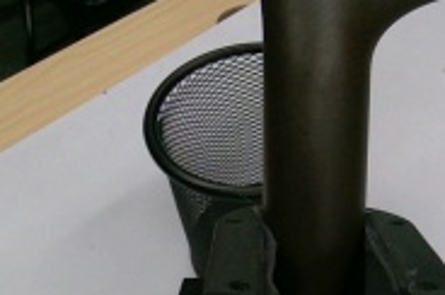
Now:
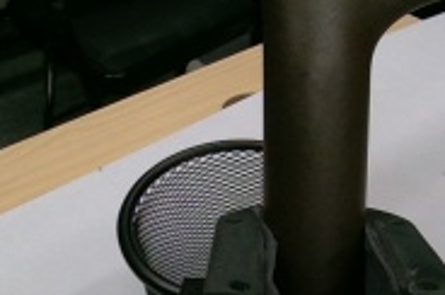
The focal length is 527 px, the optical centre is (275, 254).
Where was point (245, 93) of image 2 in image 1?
[239, 5]
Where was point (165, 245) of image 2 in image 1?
[189, 151]
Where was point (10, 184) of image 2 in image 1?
[17, 116]
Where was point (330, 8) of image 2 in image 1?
moved
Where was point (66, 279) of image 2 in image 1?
[88, 199]
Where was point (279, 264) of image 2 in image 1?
on the gripper
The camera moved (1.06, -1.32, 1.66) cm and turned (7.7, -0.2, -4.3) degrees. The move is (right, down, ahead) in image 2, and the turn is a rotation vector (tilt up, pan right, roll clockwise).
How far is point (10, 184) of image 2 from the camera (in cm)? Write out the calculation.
In image 1: (17, 116)
Lens distortion: small
With the camera's turn undone = (17, 116) rotated by (-7.7, 0.2, 4.3) degrees = (35, 172)
Shift in x = 35 - 10 = 25 px
Pixels from centre = 35 - 275 = -240 px
Depth = (focal length × move right - pixels from centre × move ahead) / shift = (527 × 1.06 - (-240) × 1.66) / 25 = (558.62 - (-398.4)) / 25 = 957.02 / 25 = 38.3 cm
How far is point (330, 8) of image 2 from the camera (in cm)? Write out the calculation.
In image 1: it moved, so can't triangulate
Depth by eye ≈ 7.8 cm
